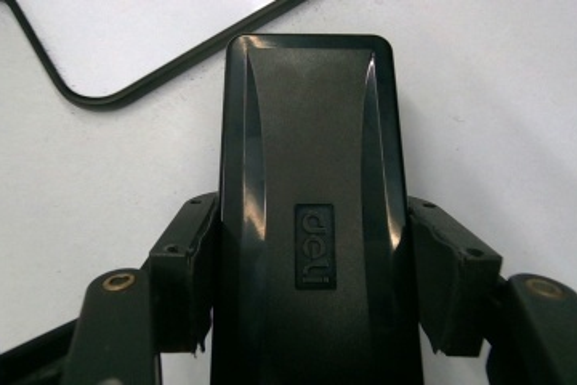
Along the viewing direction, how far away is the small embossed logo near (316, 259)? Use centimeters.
7.6
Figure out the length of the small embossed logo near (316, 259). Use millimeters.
18
